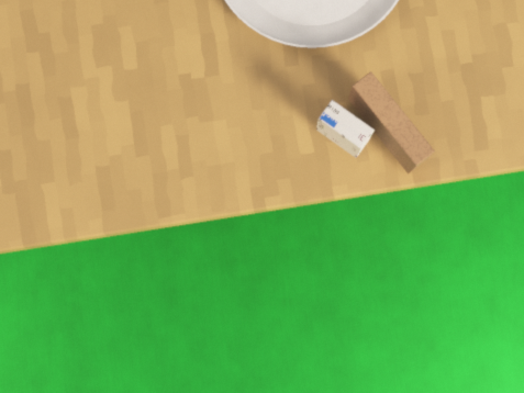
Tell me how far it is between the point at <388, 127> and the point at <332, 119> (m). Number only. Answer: 0.05
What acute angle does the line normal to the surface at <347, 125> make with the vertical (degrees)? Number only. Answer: 0
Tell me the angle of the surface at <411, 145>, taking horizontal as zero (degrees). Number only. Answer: 1
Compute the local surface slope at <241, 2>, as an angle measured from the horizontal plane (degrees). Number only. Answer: 28
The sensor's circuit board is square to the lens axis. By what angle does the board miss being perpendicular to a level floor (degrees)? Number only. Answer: 85
